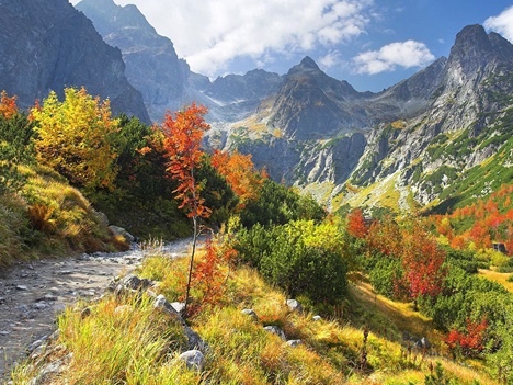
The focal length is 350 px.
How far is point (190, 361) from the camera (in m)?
4.150
